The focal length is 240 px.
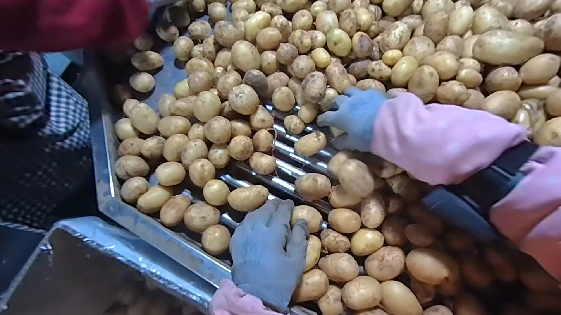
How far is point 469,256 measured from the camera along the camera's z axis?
13.23 inches

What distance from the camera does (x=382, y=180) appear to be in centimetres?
38.6

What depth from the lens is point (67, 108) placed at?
24.47 inches

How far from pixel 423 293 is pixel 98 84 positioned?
62.9cm

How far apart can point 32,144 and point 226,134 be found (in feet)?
1.47

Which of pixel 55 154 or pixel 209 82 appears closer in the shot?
pixel 209 82

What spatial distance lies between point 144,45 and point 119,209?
13.56 inches

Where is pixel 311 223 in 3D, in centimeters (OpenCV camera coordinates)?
(4.5, 9.6, 35.1)

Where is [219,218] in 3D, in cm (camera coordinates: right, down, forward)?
(-9.7, 9.7, 38.4)

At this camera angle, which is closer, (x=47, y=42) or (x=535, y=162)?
(x=535, y=162)

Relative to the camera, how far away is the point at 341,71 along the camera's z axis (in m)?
0.42

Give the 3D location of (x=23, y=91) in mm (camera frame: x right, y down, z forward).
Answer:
(-476, -123, 448)

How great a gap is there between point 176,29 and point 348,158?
0.45m

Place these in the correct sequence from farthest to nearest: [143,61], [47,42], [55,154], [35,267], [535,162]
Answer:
[55,154]
[143,61]
[35,267]
[47,42]
[535,162]

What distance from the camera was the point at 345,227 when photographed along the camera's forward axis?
347 mm

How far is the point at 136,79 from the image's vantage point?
0.46m

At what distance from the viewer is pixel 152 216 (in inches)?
14.77

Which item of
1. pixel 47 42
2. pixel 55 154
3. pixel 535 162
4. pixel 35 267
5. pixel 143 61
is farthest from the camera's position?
pixel 55 154

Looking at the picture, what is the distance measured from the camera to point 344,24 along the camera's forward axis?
0.44 m

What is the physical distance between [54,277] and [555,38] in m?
0.81

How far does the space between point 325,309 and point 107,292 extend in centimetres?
45.4

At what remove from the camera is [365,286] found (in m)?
0.32

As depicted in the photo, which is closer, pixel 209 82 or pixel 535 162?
pixel 535 162
